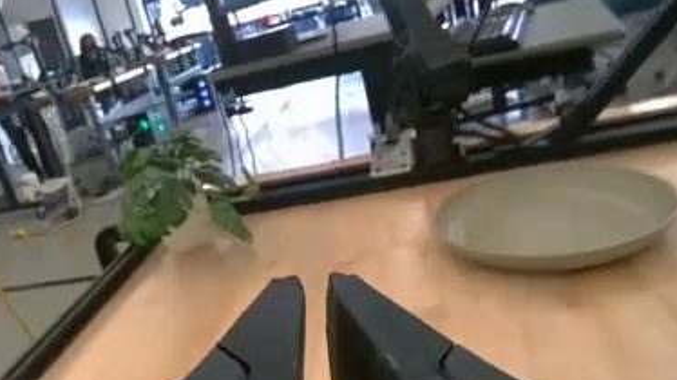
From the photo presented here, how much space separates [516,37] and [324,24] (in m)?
0.409

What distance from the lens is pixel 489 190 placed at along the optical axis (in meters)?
0.619

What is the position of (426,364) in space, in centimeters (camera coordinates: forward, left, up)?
(7.0, -1.0, -2.0)

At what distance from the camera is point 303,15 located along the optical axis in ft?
4.631

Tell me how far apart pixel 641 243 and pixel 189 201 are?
0.424 meters

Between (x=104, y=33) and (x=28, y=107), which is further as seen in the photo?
(x=104, y=33)

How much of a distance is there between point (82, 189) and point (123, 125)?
573 mm

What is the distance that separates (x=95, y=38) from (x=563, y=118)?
4646mm

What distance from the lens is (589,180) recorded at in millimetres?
596

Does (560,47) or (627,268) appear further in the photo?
(560,47)

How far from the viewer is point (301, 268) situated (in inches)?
22.52

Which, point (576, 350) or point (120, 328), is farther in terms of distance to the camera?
point (120, 328)

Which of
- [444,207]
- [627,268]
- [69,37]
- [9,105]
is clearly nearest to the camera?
[627,268]

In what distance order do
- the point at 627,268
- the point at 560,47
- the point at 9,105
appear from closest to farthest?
the point at 627,268
the point at 560,47
the point at 9,105

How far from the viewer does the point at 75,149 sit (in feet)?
13.758

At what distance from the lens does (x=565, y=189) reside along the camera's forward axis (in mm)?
599

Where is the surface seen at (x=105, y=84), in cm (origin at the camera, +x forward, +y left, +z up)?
(425.7, 177.3, 80.9)

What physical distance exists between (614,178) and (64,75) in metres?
4.670

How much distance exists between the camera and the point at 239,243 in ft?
2.155

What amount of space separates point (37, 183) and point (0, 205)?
1.183ft

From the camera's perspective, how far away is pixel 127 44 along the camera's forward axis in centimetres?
476.2

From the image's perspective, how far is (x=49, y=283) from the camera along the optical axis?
9.207ft

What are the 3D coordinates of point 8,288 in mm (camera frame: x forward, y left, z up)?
(2855, 1731, -521)
